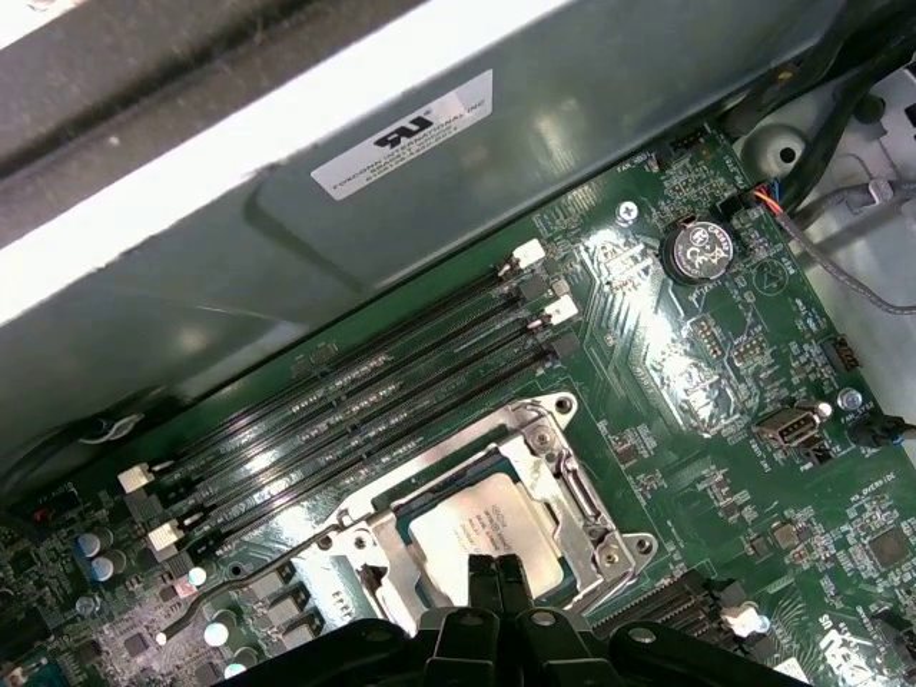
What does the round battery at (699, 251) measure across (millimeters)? About 23 mm across.
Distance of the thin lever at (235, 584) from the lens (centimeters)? Depth: 19 cm.
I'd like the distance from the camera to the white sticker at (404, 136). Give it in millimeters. Roughly 85 mm.
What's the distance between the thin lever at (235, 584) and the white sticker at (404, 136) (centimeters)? Estimated: 17 cm.
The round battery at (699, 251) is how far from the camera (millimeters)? I'd estimate 189 mm.
